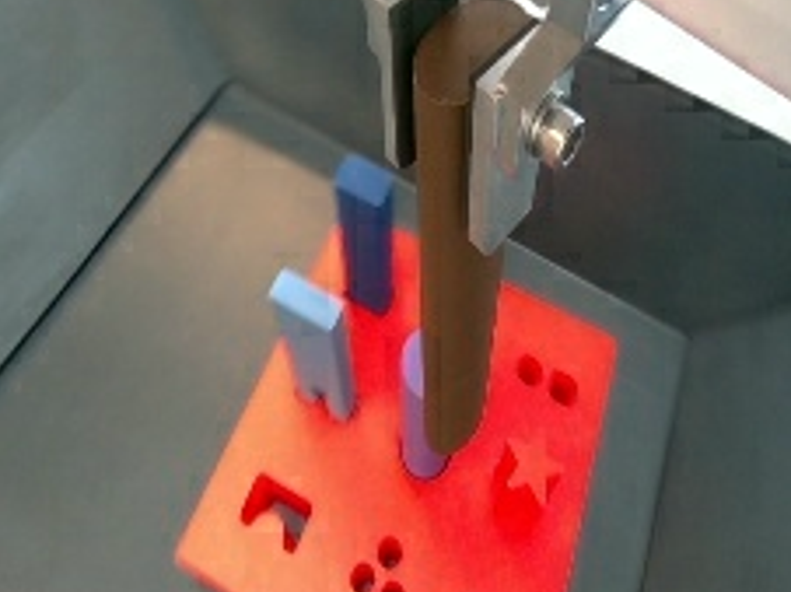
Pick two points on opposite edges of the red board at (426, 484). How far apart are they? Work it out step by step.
Real size ~ 22.7 cm
Edges: (253, 398), (573, 558)
Apparent size = sqrt((573 - 253)**2 + (558 - 398)**2) = 358 px
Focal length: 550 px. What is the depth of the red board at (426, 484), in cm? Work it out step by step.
Depth = focal length * real size / apparent size = 550 * 22.7 / 358 = 34.9 cm
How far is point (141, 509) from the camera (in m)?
0.39
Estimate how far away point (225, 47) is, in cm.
54.6
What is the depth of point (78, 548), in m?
0.38
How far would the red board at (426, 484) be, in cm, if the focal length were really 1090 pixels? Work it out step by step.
Depth = focal length * real size / apparent size = 1090 * 22.7 / 358 = 69.1 cm
